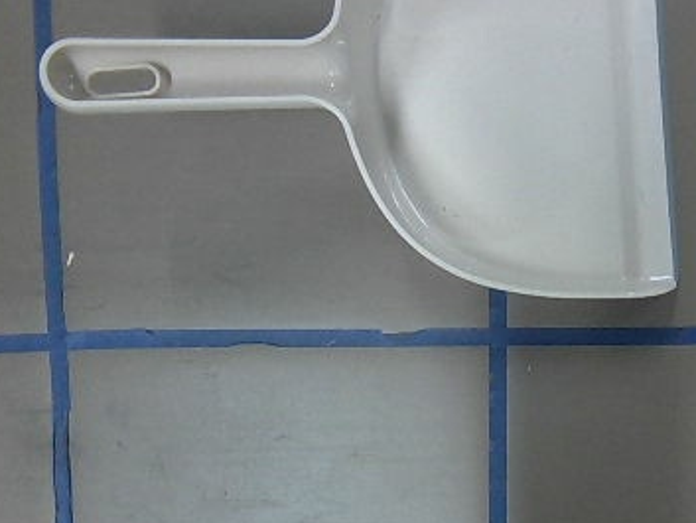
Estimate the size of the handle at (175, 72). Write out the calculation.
Actual span ~ 13.7 cm
Edges: (40, 74), (345, 71)
Span in the image = sqrt((345 - 40)**2 + (74 - 71)**2) = 305 px
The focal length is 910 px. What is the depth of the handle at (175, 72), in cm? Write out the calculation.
Distance from the camera = focal length * actual span / span in the image = 910 * 13.7 / 305 = 40.9 cm
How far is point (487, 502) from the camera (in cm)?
50.6
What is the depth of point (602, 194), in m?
0.47
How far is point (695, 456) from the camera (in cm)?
50.7
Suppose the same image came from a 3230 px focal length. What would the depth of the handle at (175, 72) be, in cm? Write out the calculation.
Distance from the camera = focal length * actual span / span in the image = 3230 * 13.7 / 305 = 145.1 cm
